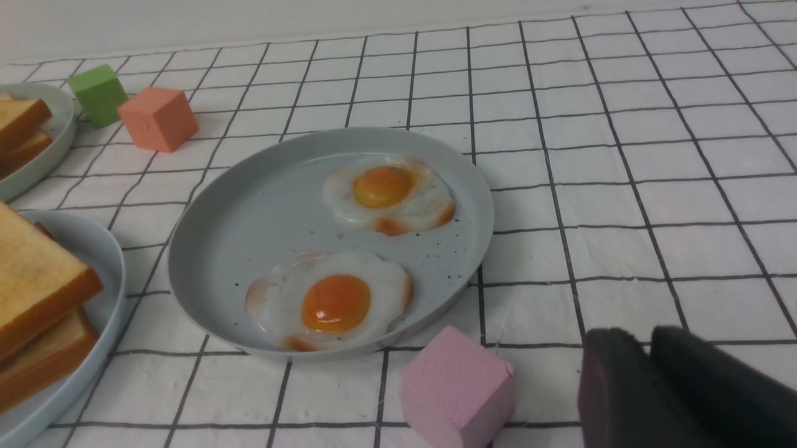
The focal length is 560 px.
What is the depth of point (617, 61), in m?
0.45
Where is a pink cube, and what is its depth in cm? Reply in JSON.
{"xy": [457, 378], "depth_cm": 22.3}
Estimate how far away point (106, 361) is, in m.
0.30
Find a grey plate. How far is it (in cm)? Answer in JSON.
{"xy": [256, 219], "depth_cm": 36.0}
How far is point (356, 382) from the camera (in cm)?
26.8
